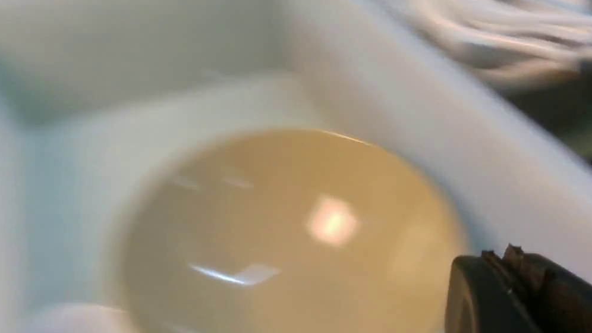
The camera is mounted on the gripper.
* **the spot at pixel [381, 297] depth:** 39.0 cm
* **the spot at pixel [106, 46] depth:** 58.2 cm
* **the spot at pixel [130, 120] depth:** 63.2 cm
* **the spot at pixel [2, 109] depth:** 56.6 cm
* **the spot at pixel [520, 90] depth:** 45.8 cm
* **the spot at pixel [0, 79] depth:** 56.5 cm
